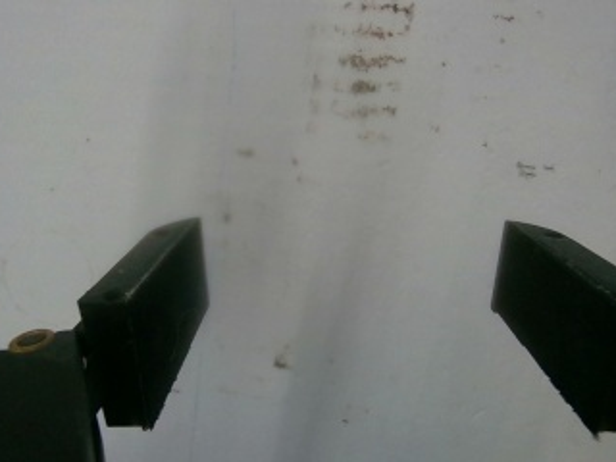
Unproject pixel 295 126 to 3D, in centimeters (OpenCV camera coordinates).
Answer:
(-0.6, -4.8, 19.0)

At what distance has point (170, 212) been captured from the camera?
7.93 inches

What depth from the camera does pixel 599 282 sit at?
2.82 inches

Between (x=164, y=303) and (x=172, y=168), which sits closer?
(x=164, y=303)

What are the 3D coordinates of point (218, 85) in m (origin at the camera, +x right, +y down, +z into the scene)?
(-0.041, -0.067, 0.192)

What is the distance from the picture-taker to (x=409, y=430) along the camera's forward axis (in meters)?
0.20

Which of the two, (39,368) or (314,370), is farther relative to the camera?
(314,370)

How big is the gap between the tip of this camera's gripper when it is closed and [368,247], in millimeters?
81

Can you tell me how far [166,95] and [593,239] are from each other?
20.4 cm

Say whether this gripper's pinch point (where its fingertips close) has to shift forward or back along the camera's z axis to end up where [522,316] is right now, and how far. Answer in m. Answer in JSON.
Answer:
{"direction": "back", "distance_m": 0.020}

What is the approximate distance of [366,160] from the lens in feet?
0.62

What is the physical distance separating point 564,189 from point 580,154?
0.02 m

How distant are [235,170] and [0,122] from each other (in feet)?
0.40

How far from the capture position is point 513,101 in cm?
17.9

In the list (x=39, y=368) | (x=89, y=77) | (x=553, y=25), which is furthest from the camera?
(x=89, y=77)

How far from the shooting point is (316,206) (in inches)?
7.61

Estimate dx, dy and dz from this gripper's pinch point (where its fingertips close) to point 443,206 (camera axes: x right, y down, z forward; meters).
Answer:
(0.051, -0.018, 0.074)

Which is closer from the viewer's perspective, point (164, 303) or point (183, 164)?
point (164, 303)

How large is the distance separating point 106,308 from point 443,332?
0.530 ft

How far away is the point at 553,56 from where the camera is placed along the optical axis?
175mm

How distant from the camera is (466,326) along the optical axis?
0.19 m

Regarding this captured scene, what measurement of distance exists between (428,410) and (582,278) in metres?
0.15

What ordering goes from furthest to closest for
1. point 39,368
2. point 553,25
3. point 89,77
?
point 89,77, point 553,25, point 39,368

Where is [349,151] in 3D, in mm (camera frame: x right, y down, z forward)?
(19, -36, 189)

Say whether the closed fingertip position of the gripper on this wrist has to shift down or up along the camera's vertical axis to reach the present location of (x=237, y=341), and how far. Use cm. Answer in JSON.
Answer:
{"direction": "down", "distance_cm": 4.7}

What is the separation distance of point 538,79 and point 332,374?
161mm

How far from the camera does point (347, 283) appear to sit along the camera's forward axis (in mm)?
196
